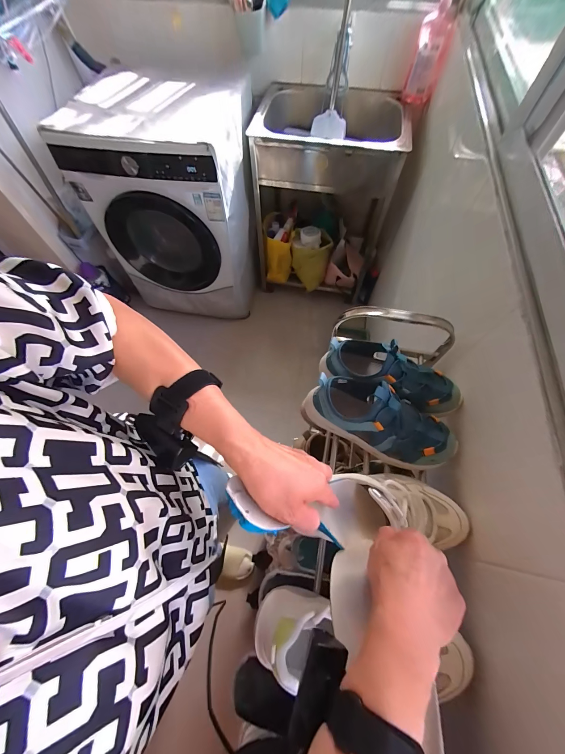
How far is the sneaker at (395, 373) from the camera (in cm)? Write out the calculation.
Edges: (328, 349), (462, 399)
Real size parallel to the image plane ≈ 25.7 cm
Apparent size = √((462 − 328)² + (399 − 349)²) = 143 px
Focal length ≈ 280 px
Distance from the camera = focal length × real size / apparent size = 280 × 25.7 / 143 = 50.3 cm
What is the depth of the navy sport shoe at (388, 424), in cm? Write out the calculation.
Edges: (315, 386), (452, 456)
Real size parallel to the image plane ≈ 25.5 cm
Apparent size = √((452 − 315)² + (456 − 386)²) = 154 px
Distance from the camera = focal length × real size / apparent size = 280 × 25.5 / 154 = 46.4 cm
